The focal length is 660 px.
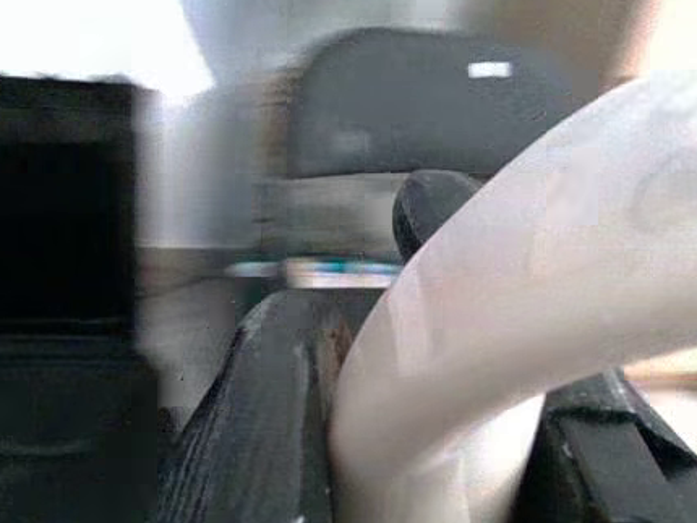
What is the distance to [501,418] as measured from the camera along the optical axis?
59mm

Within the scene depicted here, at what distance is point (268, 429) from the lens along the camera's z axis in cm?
5.7

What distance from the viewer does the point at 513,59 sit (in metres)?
0.894

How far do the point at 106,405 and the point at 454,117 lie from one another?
600 millimetres

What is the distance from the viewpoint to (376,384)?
6.1 centimetres

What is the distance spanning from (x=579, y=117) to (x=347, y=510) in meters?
0.047

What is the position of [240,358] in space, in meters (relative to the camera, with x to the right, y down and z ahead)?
(-0.012, 0.010, 0.068)

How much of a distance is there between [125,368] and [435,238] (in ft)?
2.961

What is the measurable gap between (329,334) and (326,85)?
0.777m

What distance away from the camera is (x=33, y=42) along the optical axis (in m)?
0.683

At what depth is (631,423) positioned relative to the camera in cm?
6.4

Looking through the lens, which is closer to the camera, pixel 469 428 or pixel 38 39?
pixel 469 428

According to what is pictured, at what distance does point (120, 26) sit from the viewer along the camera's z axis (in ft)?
2.310

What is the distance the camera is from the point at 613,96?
0.234 ft

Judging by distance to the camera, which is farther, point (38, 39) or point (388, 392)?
point (38, 39)

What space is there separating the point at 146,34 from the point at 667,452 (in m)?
0.769

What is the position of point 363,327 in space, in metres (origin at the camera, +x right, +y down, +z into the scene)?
(0.001, 0.007, 0.068)

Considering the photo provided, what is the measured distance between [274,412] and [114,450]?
0.807m

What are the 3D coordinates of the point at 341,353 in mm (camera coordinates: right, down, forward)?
(-1, 10, 72)

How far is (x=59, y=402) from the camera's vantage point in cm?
82.5

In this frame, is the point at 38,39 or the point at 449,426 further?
the point at 38,39
